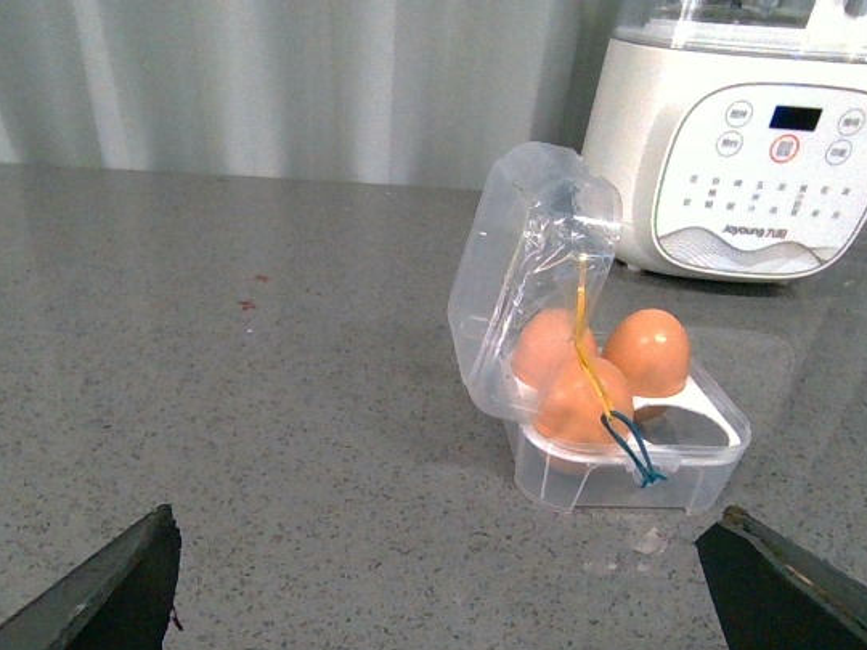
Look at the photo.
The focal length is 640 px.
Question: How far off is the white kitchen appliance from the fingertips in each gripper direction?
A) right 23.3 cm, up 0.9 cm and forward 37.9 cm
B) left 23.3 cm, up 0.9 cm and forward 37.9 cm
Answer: A

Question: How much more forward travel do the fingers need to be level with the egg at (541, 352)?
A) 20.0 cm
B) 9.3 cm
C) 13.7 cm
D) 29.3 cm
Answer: C

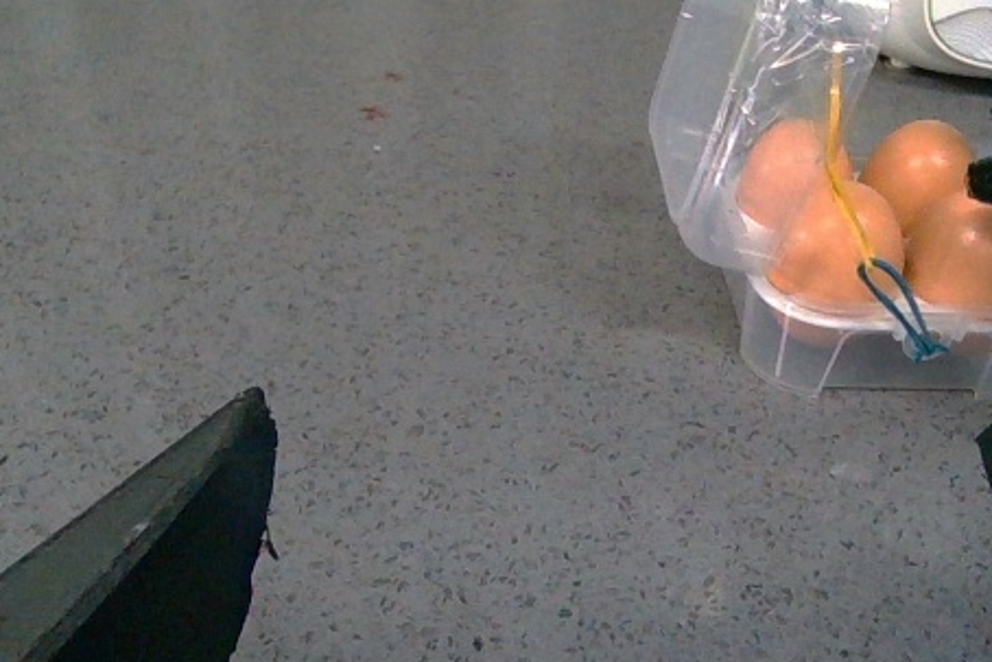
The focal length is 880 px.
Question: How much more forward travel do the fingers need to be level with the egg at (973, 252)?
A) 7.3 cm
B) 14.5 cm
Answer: B

